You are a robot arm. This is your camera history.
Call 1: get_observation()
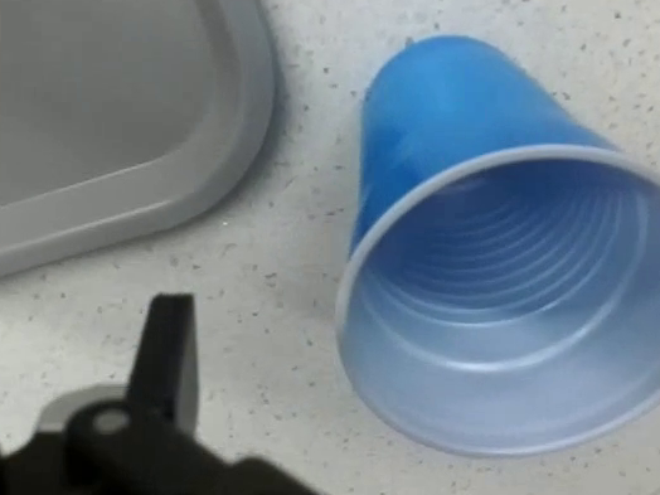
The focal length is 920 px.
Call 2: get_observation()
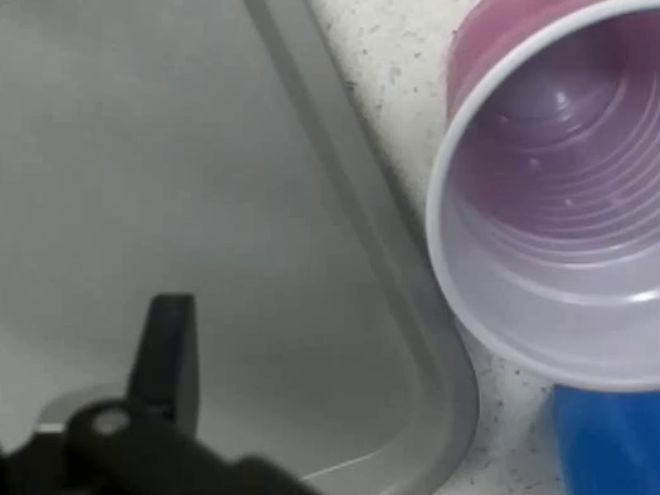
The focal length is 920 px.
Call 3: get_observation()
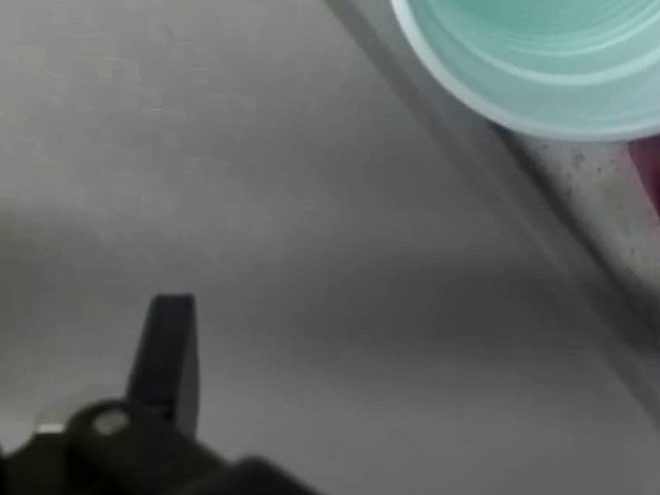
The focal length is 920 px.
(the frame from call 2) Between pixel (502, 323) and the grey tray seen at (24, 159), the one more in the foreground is pixel (502, 323).
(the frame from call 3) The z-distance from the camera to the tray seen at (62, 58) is 0.313 m.
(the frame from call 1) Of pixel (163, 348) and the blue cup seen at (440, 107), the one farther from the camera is the blue cup seen at (440, 107).
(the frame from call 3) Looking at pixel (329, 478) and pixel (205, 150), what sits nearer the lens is pixel (205, 150).
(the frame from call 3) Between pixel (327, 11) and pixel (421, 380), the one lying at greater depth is pixel (421, 380).
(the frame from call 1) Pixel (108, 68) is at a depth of 0.301 m.
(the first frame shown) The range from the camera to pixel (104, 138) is 0.314 m.
